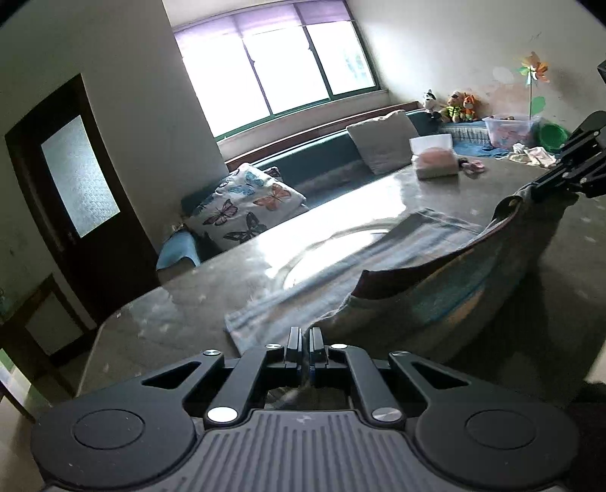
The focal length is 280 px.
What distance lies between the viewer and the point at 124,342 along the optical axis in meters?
0.479

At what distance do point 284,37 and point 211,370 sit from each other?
3170mm

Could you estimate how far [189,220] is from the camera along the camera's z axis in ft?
5.352

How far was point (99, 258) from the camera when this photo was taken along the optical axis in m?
1.876

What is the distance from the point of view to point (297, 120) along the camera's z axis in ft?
8.012

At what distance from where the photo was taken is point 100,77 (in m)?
1.272

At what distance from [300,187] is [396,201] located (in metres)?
1.443

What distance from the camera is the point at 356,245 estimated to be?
0.499 metres

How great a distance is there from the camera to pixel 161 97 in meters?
1.554

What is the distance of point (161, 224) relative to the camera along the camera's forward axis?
1.856 meters

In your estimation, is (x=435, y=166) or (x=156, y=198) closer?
(x=435, y=166)

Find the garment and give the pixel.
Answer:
(436, 288)

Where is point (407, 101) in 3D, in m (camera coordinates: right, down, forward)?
(1.055, -1.710, 2.437)

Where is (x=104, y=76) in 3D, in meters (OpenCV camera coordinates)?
(-1.464, -1.377, 1.289)

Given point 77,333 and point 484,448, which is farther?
point 77,333

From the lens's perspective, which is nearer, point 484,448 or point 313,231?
point 484,448

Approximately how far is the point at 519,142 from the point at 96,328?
3.551 m

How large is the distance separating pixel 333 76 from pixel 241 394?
319.3cm
